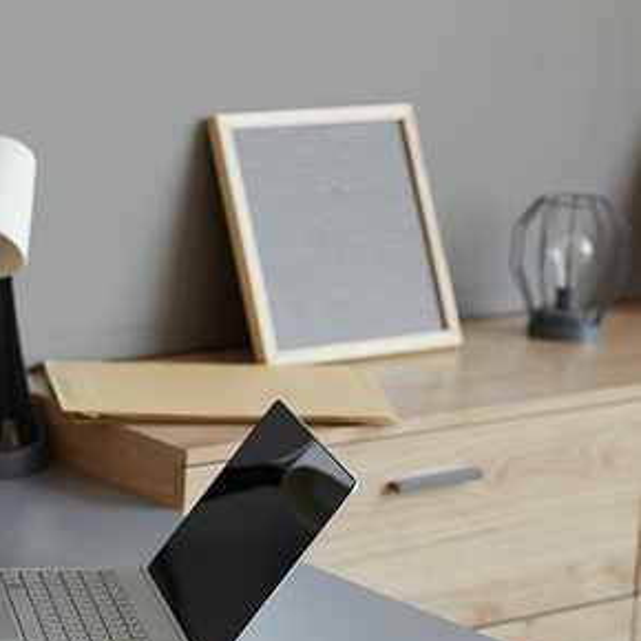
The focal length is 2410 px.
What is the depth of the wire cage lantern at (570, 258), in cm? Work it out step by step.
Opposite edges: (570, 192), (572, 342)
True size: about 22.6 cm
Apparent size = sqrt((572 - 570)^2 + (342 - 192)^2) = 150 px
Depth = focal length * true size / apparent size = 2410 * 22.6 / 150 = 363.1 cm
